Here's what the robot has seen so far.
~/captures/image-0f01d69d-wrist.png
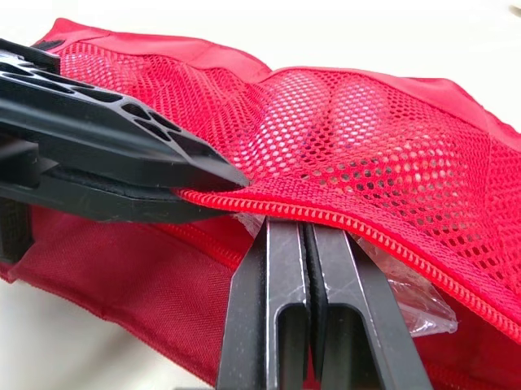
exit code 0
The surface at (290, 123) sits 0.130m from the camera.
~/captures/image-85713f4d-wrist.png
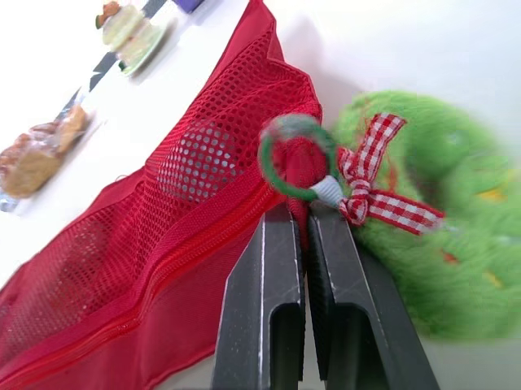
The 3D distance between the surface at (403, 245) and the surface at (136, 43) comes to 0.492m.
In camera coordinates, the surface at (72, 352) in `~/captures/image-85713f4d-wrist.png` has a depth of 0.172m.
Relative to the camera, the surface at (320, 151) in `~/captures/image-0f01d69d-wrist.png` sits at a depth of 0.116m.
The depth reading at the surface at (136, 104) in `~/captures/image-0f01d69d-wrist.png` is 0.095m.
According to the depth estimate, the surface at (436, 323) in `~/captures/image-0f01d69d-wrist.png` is 0.098m from the camera.
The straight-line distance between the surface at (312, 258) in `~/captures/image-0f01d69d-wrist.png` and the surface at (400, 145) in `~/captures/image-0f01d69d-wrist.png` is 0.066m.
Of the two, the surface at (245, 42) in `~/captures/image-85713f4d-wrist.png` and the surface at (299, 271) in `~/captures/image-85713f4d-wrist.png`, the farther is the surface at (245, 42) in `~/captures/image-85713f4d-wrist.png`.
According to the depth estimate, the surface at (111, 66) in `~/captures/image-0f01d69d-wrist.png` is 0.178m from the camera.
